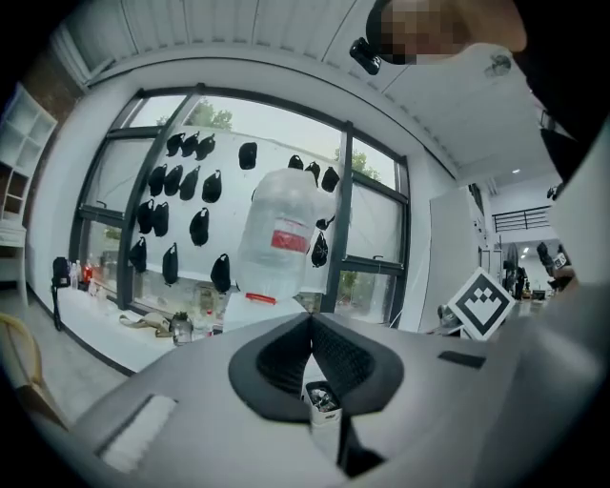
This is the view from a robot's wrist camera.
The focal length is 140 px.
How far is the bottle at (276,233) to the spot at pixel (354,177)? -> 1.13 meters.
Distance of the spot at pixel (371,171) from the lens? -> 1.45 meters.
What's the distance to the spot at pixel (354,177) from the camera position? -> 1.26 meters.
Which is nearest the camera out of the bottle at (276,233) and the spot at pixel (323,123)? -> The bottle at (276,233).
Tell me the distance from the camera to the spot at pixel (385,311). -> 1.47 meters.
